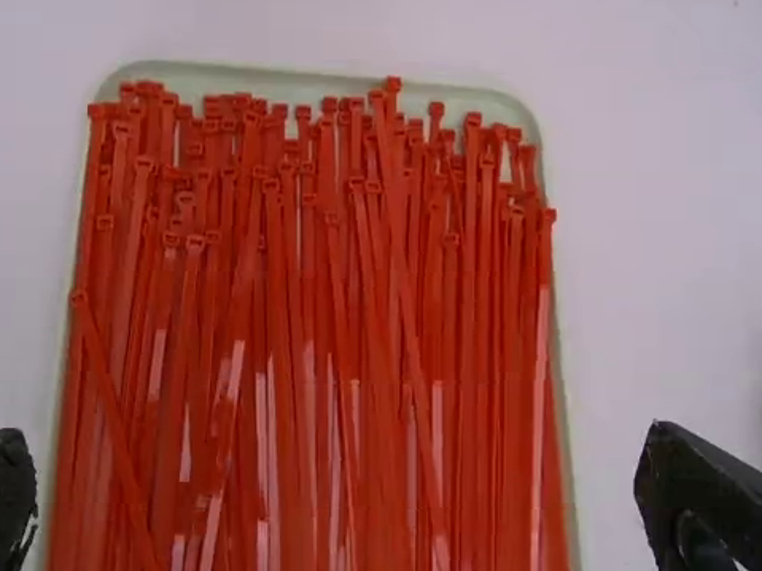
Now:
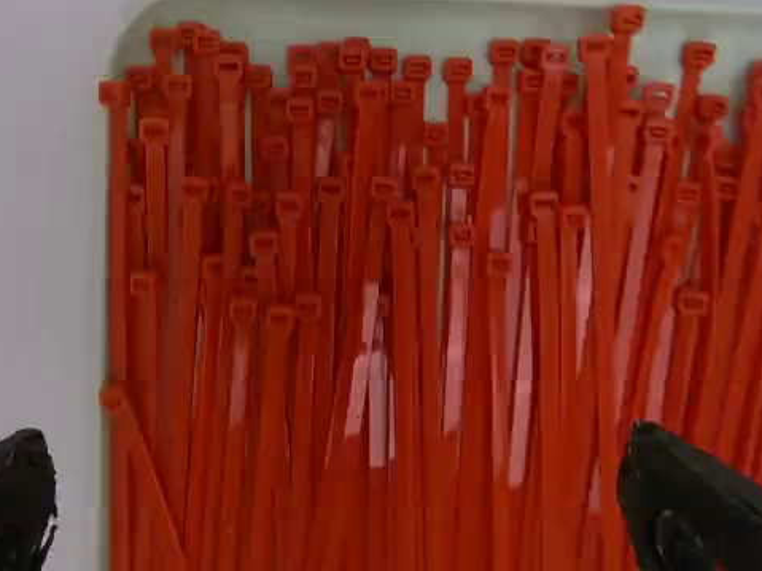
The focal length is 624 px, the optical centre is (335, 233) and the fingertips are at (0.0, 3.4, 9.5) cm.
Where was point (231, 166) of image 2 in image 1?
[166, 157]
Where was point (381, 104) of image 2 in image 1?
[258, 125]
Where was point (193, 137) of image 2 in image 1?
[143, 141]
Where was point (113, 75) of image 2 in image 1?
[97, 101]
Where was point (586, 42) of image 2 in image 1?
[371, 94]
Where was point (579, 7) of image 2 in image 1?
[369, 79]
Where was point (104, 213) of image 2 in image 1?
[82, 183]
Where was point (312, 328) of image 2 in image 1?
[215, 248]
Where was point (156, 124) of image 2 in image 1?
[123, 126]
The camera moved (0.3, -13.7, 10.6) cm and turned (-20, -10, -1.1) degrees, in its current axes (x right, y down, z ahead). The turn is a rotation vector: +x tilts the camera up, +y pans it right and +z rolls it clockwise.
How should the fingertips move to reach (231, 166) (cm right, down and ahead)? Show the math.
Same point in image 1: (166, 157)
Lens distortion: small
Without the rotation = (166, 157) rotated by (20, 10, 1.1) degrees = (271, -80)
Parallax in y = -80 - 166 = -246 px
Pixels from centre = -80 - 233 = -313 px
Depth = (focal length * move down - pixels from centre * move ahead) / parallax = (624 * (-13.7) - (-313) * 10.6) / (-246) = (-8548.8 - (-3317.8)) / (-246) = -5231 / (-246) = 21.3 cm
Right of the camera = (x - centre x) * depth / focal length = (231 - 335) * 21.3 / 624 = -3.6 cm
Down from the camera = (y - centre y) * depth / focal length = (166 - 233) * 21.3 / 624 = -2.3 cm
Offset = (right, down, depth) - fingertips = (-3.6, -2.3, 21.3) - (0.0, 3.4, 9.5) = (-3.6, -5.7, 11.8) cm
Would closing now pinch that exact spot? no
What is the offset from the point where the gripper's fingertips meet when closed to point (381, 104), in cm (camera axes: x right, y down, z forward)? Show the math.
Same point in image 1: (258, 125)
Lens distortion: small
Without the rotation = (258, 125) rotated by (20, 10, 1.1) degrees = (370, -124)
Parallax in y = -124 - 104 = -228 px
Pixels from centre = -124 - 233 = -357 px
Depth = (focal length * move down - pixels from centre * move ahead) / parallax = (624 * (-13.7) - (-357) * 10.6) / (-228) = (-8548.8 - (-3784.2)) / (-228) = -4764.6 / (-228) = 20.9 cm
Right of the camera = (x - centre x) * depth / focal length = (381 - 335) * 20.9 / 624 = 1.5 cm
Down from the camera = (y - centre y) * depth / focal length = (104 - 233) * 20.9 / 624 = -4.3 cm
Offset = (right, down, depth) - fingertips = (1.5, -4.3, 20.9) - (0.0, 3.4, 9.5) = (1.5, -7.7, 11.4) cm
Would closing now pinch that exact spot? no
